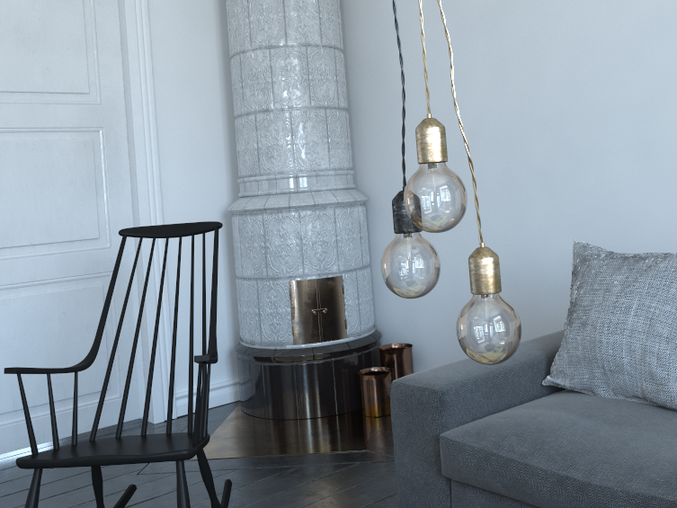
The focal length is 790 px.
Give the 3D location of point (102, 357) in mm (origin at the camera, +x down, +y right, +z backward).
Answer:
(497, -1151, -3999)

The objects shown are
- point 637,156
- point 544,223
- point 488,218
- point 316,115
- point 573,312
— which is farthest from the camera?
point 316,115

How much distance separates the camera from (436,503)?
94.1 inches

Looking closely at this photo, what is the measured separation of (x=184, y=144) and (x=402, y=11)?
1.33m

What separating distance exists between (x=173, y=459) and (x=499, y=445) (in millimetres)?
891

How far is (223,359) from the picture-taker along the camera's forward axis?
4352 millimetres

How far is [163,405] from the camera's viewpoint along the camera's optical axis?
13.5 ft

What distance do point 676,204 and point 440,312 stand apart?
1369mm

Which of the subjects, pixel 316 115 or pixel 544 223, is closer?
pixel 544 223

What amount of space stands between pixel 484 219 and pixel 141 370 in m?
1.88

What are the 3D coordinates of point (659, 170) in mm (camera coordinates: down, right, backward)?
(-313, 1210, -2920)

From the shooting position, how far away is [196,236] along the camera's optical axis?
13.9 feet

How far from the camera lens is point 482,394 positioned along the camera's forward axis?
2.45 m

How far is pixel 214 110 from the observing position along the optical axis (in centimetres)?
429

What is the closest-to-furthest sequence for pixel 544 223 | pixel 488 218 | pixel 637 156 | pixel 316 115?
1. pixel 637 156
2. pixel 544 223
3. pixel 488 218
4. pixel 316 115

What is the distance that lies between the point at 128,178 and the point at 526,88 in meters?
2.03

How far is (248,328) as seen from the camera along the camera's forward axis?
13.3ft

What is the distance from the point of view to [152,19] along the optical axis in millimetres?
4052

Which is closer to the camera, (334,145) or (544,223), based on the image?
(544,223)

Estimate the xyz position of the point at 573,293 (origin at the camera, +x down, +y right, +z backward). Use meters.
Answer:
(0.13, 0.77, -2.59)

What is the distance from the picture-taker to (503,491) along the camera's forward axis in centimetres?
215

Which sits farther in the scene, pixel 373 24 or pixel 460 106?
pixel 373 24

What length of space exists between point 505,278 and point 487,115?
743 millimetres
